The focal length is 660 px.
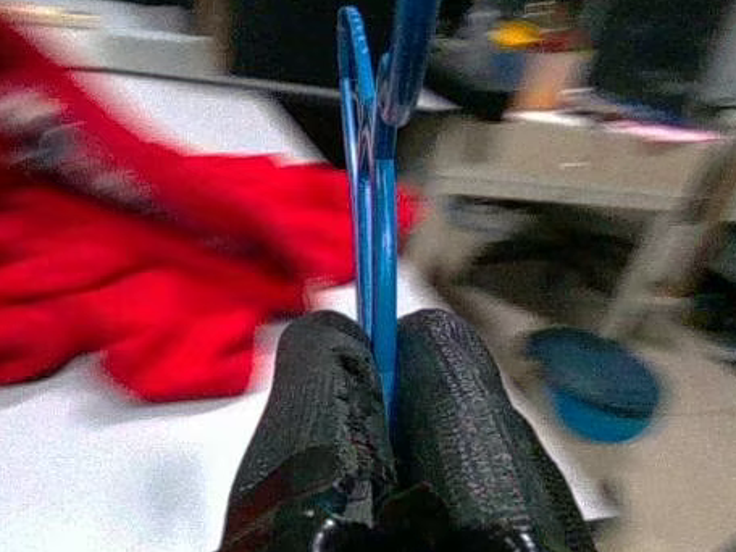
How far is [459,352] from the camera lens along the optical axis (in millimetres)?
78

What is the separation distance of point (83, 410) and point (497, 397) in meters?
0.233

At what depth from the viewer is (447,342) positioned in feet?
0.263

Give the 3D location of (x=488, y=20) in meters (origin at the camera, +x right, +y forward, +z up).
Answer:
(0.191, 1.059, 0.409)

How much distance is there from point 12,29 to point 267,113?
1.550 feet

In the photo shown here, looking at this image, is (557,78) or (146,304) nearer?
(146,304)

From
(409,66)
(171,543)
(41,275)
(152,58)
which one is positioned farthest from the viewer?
(152,58)

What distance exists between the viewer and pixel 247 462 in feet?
0.216

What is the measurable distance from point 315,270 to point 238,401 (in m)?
0.097

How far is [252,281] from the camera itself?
353 mm

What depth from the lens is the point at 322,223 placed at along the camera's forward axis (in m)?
0.469

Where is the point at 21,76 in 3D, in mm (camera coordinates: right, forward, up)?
(-184, 337, 106)

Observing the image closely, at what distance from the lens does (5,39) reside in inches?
12.84

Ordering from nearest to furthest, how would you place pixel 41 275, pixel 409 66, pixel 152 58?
pixel 409 66 → pixel 41 275 → pixel 152 58

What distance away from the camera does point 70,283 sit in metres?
0.296

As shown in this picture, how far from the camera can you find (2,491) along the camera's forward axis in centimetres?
21.6

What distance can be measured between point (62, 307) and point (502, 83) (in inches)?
35.96

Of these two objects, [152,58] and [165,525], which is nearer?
[165,525]

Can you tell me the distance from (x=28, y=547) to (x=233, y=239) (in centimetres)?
19.4

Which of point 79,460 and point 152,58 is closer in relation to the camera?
point 79,460

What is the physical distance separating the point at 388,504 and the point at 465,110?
95.8 centimetres

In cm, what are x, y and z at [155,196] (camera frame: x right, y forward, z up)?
(-11.5, 34.7, 4.3)

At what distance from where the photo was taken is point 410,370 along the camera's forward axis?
0.078 meters
